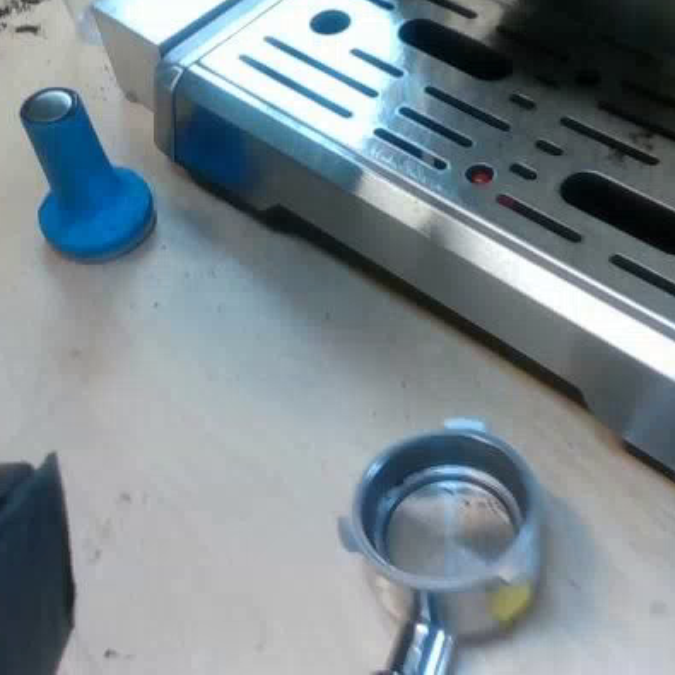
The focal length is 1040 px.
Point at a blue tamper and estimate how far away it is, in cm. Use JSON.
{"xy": [89, 183], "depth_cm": 44.1}
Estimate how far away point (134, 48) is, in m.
0.487
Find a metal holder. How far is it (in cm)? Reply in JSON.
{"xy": [448, 518], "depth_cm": 35.3}
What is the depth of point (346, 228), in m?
0.413
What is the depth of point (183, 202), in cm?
47.7
